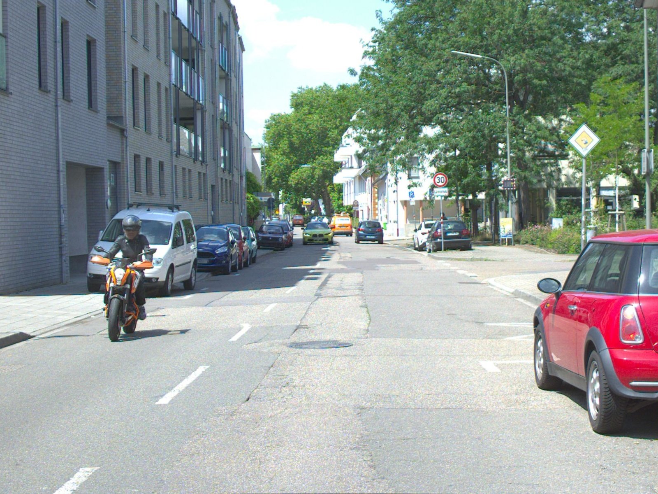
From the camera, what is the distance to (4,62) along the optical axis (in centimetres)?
2777

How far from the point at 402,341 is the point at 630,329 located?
26.5 ft

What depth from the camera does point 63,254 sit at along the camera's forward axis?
32782 millimetres

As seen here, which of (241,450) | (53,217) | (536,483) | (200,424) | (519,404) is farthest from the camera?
(53,217)

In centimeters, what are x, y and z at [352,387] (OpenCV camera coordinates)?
(21, 127, 1281)

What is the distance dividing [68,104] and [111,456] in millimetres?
25421

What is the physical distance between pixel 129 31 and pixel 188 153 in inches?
493

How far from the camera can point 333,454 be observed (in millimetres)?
9126

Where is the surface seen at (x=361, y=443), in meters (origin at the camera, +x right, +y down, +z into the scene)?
(0.22, 1.33, 9.65)

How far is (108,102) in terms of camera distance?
3952 cm

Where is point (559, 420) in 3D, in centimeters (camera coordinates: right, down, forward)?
(177, 132, 1083)

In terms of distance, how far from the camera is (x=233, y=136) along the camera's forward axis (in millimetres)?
73922

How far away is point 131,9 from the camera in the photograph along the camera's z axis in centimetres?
4365

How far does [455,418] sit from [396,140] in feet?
194

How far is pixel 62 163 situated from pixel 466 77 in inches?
1390

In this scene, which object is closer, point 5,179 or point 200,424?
point 200,424

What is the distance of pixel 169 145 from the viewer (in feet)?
168

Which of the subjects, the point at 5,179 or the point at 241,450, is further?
the point at 5,179

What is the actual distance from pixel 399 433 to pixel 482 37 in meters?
57.4

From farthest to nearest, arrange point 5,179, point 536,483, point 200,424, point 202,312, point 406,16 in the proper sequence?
point 406,16 → point 5,179 → point 202,312 → point 200,424 → point 536,483

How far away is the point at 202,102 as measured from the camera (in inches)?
2587

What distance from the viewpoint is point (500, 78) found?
7130 centimetres

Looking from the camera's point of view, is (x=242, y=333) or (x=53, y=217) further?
(x=53, y=217)
